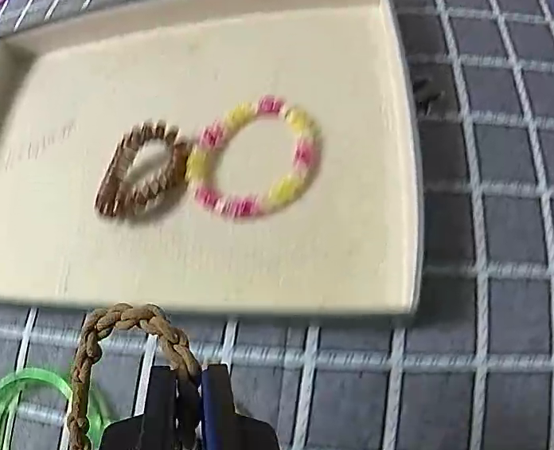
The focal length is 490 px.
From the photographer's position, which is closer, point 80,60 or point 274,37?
point 274,37

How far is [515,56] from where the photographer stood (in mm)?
266

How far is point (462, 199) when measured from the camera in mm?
234

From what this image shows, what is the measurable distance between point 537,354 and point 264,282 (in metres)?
0.136

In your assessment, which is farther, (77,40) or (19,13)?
(19,13)

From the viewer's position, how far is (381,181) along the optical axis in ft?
0.801

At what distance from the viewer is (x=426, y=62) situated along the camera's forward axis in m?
0.273

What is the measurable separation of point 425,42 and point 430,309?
16.3 cm

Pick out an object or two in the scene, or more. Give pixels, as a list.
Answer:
- braided bracelet (116, 343)

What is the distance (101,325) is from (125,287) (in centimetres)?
11.9

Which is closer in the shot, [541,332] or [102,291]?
[541,332]

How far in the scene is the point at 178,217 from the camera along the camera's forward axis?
25.4cm

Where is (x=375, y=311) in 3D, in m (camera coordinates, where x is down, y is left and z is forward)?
(0.032, -0.038, 0.184)

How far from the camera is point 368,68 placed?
27.6 centimetres

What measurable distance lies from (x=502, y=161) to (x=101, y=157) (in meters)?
0.230

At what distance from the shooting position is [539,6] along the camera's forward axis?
27.8 cm

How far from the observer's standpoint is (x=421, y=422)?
0.642 feet

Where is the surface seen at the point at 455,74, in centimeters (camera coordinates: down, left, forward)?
(-8.8, -10.7, 26.6)
